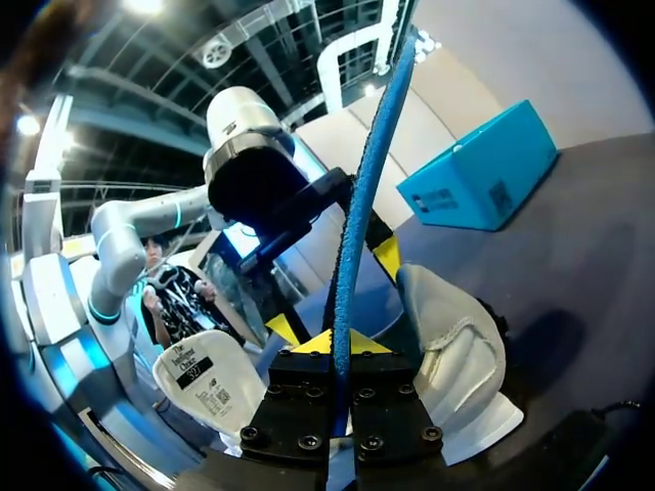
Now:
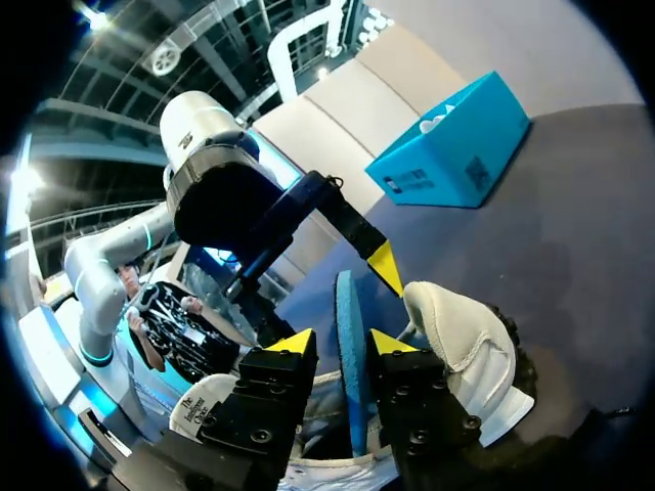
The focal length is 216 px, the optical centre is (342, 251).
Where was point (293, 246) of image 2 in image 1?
[318, 254]
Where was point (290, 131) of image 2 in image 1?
[330, 142]
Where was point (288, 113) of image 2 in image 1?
[331, 123]
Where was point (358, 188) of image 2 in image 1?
[390, 208]
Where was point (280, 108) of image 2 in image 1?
[324, 119]
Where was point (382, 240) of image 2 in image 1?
[389, 233]
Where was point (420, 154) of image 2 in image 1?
[446, 173]
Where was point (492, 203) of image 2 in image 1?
[512, 227]
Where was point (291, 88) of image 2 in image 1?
[337, 100]
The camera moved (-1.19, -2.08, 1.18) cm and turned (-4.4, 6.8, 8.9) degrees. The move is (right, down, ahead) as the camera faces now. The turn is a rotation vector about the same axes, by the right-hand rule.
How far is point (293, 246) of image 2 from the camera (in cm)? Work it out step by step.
Match in image 1: (318, 254)
Lens distortion: small
Without the rotation = (318, 254) rotated by (4.4, -6.8, -8.9) degrees = (291, 243)
Parallax in y = 243 - 246 = -3 px, too small to triangulate
Estimated depth ≈ 209.3 cm
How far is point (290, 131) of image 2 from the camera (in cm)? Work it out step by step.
Match in image 1: (330, 142)
Lens distortion: too large to triangulate
Estimated depth ≈ 172.1 cm
